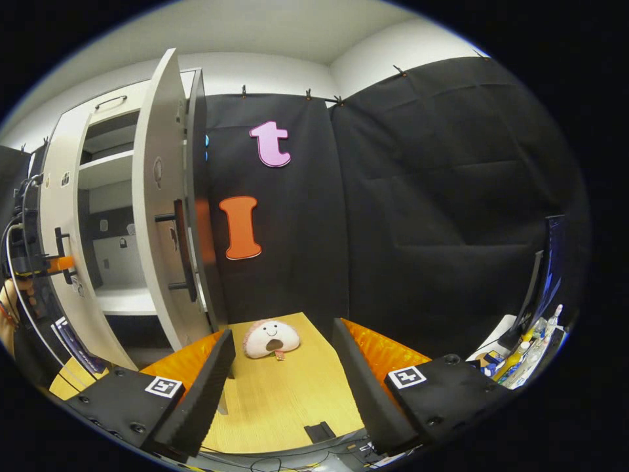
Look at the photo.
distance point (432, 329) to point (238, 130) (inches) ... 55.9
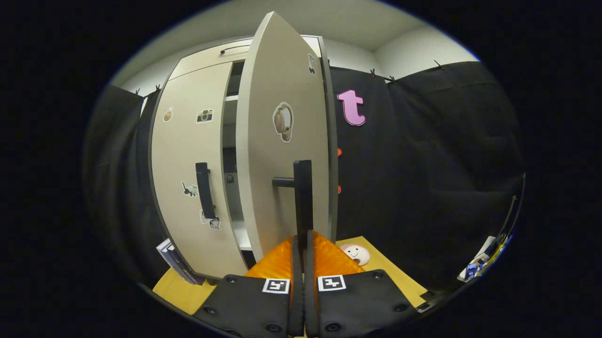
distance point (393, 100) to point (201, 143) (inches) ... 50.8
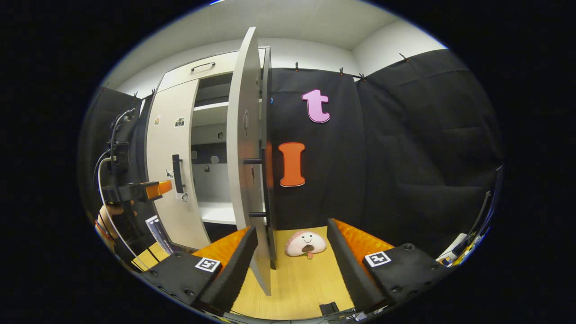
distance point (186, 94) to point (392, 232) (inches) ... 56.9
